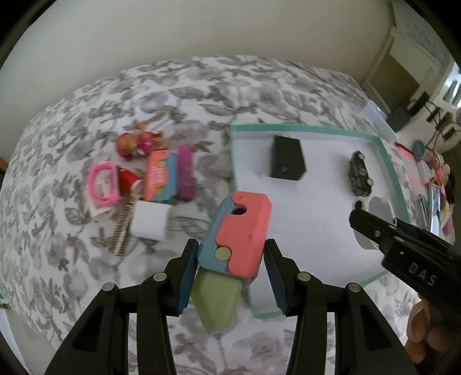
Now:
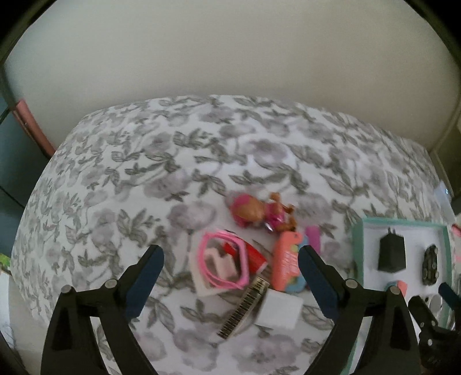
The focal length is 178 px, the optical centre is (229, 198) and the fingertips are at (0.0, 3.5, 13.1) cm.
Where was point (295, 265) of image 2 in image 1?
[162, 176]
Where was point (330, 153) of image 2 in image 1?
[211, 86]
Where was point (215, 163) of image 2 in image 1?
[111, 121]
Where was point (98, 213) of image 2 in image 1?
[41, 190]
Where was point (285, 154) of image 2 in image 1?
[167, 97]
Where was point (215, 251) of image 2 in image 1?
[103, 180]
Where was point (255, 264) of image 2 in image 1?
[129, 183]
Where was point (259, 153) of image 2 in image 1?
[145, 102]
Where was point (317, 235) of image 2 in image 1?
[188, 151]
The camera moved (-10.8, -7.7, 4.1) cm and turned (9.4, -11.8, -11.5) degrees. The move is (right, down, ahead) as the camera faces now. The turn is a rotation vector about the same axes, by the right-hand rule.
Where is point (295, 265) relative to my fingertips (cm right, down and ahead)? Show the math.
Same point in image 1: (162, 176)
Lens distortion: too large to triangulate
Depth ≈ 17.5 cm
Right of the camera ≈ 7.2 cm
Down from the camera ≈ 7.3 cm
Offset = (right, down, depth) - fingertips = (7.2, 7.3, 17.5) - (0.0, 3.5, 13.1) = (7.2, 3.8, 4.4) cm
Between the fingers? no
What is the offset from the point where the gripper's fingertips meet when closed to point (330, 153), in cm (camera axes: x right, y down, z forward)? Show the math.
Same point in image 1: (211, 86)
Lens distortion: too large to triangulate
Depth ≈ 25.6 cm
Right of the camera ≈ 16.9 cm
Down from the camera ≈ -7.4 cm
Offset = (right, down, depth) - fingertips = (16.9, -7.4, 25.6) - (0.0, 3.5, 13.1) = (16.9, -10.9, 12.5) cm
Between the fingers? no
